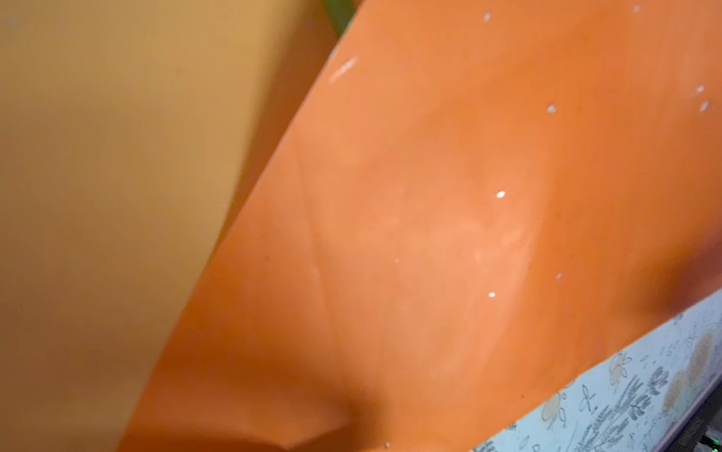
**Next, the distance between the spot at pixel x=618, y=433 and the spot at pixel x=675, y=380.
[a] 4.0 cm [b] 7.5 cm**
b

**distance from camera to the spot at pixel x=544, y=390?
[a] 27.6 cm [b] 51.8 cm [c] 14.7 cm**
c

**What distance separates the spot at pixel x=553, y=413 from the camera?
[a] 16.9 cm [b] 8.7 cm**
a

